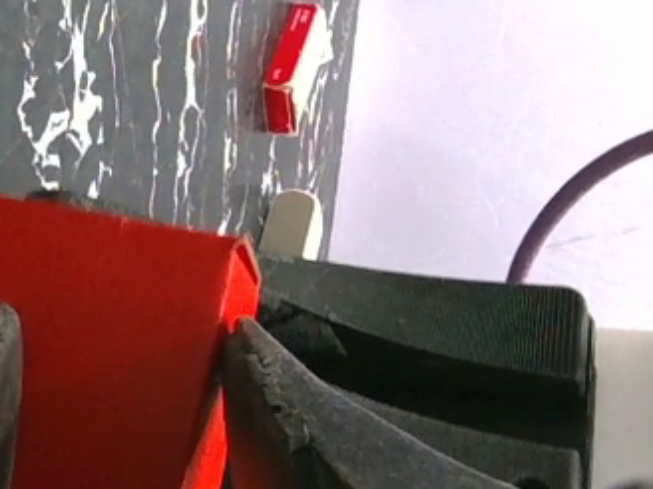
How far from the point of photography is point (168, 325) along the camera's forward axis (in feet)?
0.47

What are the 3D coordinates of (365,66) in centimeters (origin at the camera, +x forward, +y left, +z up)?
(76.4, -3.0, 15.4)

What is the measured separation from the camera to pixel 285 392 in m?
0.11

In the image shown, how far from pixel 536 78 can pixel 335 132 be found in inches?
6.72

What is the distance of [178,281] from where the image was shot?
146 millimetres

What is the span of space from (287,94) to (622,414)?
0.29 m

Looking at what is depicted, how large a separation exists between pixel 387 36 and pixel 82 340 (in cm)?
64.7

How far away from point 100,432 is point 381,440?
64mm

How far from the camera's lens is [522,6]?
0.73 m

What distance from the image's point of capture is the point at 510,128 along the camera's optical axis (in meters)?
0.76

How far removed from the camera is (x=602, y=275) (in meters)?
0.78

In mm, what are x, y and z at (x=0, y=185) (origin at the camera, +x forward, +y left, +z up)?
(215, 85, 15)

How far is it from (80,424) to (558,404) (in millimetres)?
107

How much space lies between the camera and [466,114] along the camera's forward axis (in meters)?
0.76

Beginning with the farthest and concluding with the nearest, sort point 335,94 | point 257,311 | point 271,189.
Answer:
point 335,94 > point 271,189 > point 257,311

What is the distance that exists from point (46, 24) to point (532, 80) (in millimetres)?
579

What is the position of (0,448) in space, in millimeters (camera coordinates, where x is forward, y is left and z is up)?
(113, 45, -28)

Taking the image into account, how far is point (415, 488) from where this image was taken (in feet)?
0.25

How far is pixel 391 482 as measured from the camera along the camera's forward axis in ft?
0.26

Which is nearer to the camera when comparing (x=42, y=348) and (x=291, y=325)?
(x=42, y=348)

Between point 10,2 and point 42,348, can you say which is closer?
point 42,348

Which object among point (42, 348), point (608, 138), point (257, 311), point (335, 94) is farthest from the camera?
point (608, 138)

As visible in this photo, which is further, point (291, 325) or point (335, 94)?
point (335, 94)
